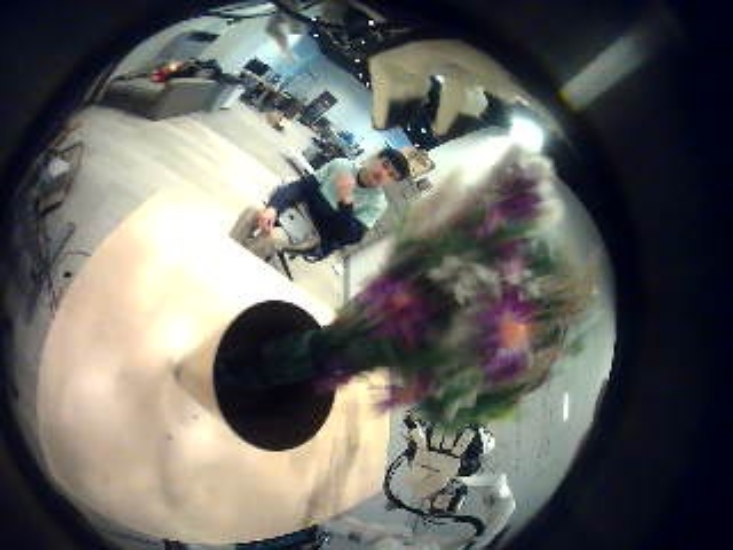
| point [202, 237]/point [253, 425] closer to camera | point [253, 425] |
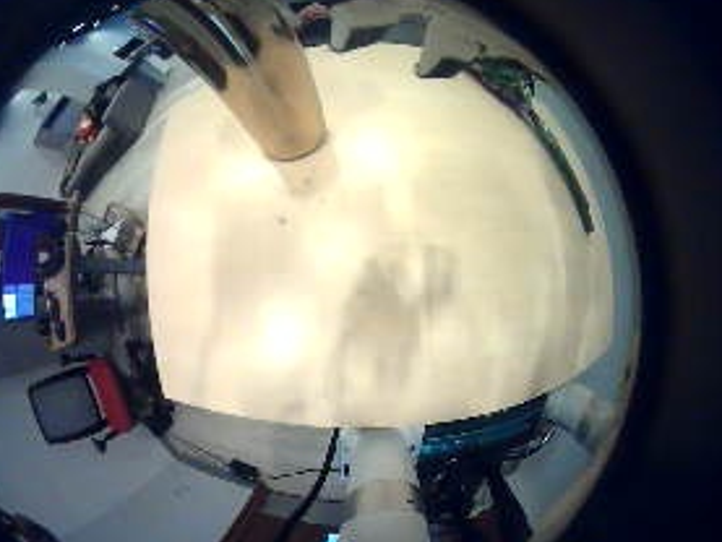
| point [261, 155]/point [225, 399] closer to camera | point [225, 399] |
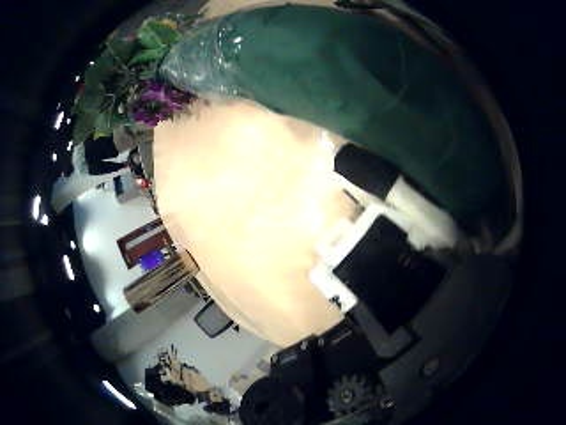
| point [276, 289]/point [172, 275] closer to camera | point [276, 289] |
